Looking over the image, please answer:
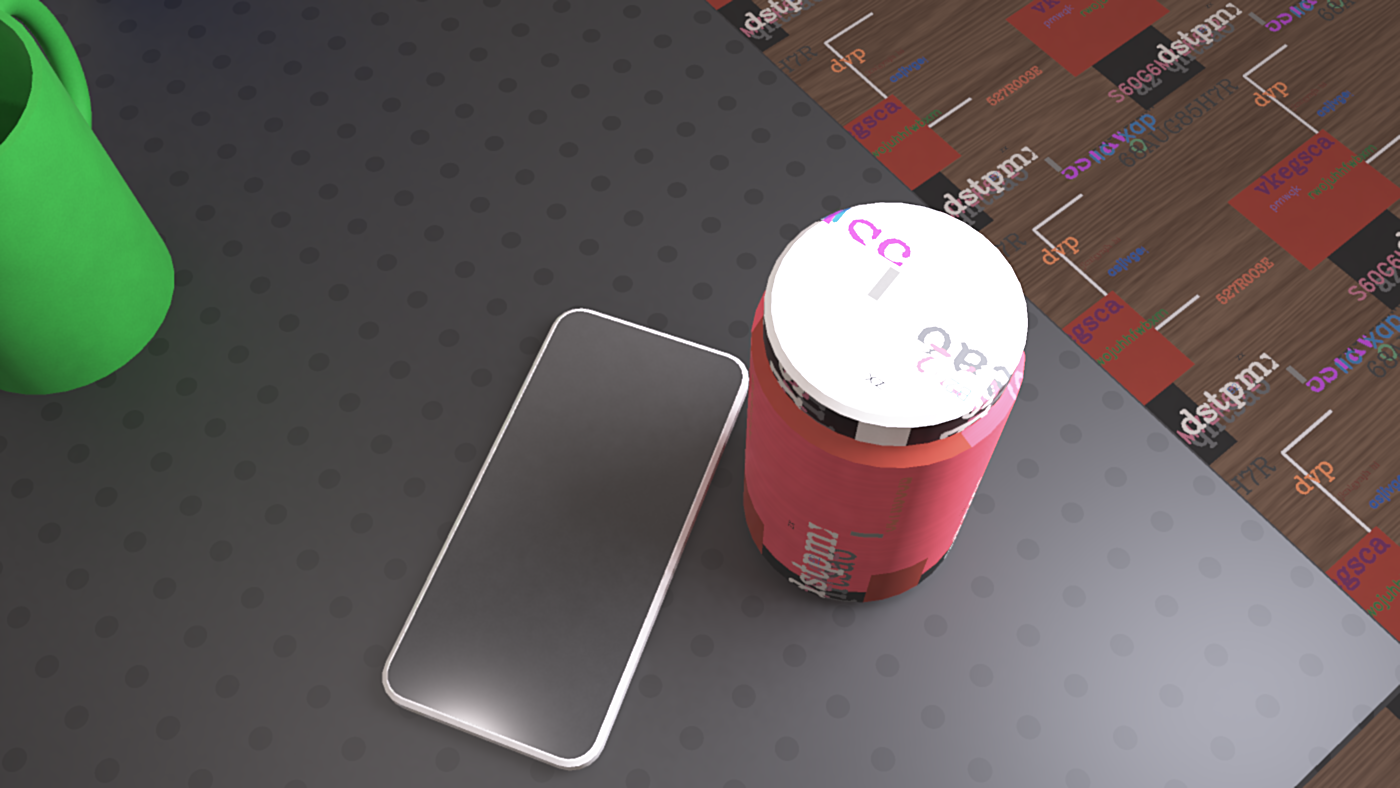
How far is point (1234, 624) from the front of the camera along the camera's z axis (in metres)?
0.45

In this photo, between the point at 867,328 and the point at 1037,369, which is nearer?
the point at 867,328

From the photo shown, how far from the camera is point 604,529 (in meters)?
0.46

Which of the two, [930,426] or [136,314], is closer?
[930,426]

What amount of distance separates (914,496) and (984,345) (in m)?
0.05

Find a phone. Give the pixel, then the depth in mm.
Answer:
(569, 540), 453 mm

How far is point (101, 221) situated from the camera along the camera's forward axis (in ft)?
1.49

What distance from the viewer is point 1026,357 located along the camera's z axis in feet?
1.62

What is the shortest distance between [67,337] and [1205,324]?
106.6 cm

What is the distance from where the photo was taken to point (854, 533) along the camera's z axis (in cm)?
39.2

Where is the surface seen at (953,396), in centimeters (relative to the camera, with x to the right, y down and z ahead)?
(6.4, 0.1, 33.6)

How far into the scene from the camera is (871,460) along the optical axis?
34.9 centimetres

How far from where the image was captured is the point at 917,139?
137.3cm

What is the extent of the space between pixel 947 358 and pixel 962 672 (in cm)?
14.2

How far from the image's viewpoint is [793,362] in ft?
1.12

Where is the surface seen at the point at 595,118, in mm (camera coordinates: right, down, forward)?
(-43, -114, 549)

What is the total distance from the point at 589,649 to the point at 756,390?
119 millimetres

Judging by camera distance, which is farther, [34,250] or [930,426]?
[34,250]
